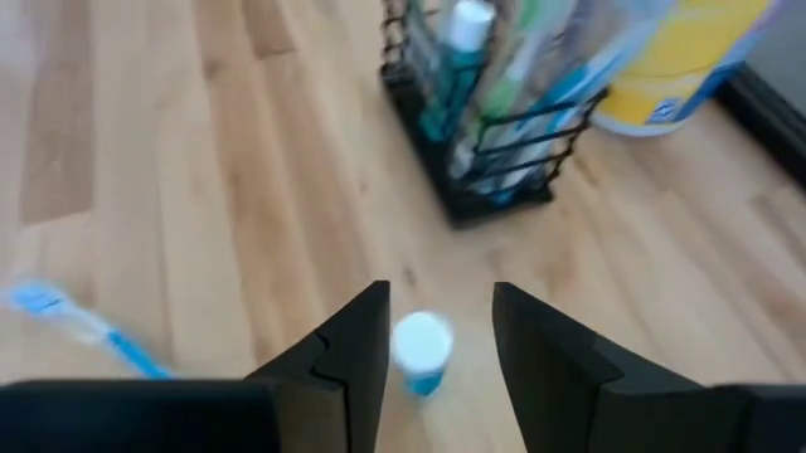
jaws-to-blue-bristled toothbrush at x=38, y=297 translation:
Left 22.2cm; down 6.5cm; forward 10.9cm.
